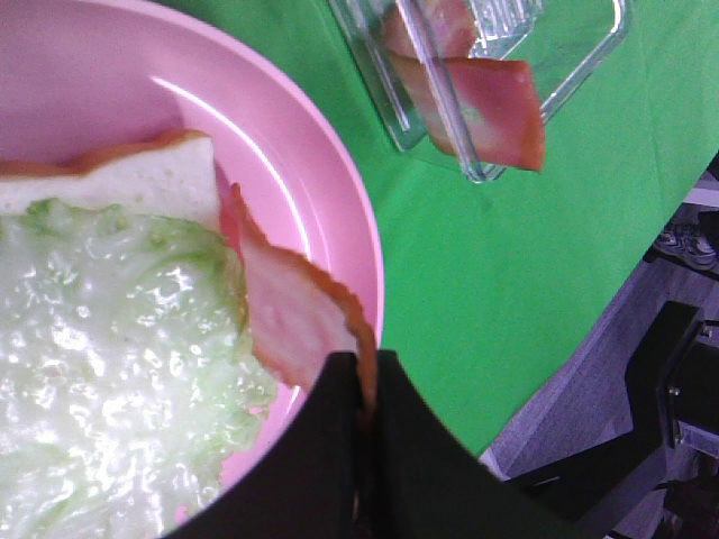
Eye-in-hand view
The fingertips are 9.9 cm off the table.
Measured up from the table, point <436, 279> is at 0.0 cm.
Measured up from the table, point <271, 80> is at 3.0 cm.
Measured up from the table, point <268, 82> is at 2.9 cm.
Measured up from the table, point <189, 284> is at 2.9 cm.
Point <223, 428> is 2.9 cm above the table.
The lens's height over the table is 18.2 cm.
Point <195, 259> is 2.9 cm above the table.
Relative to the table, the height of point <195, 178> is 2.6 cm.
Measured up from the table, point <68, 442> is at 2.8 cm.
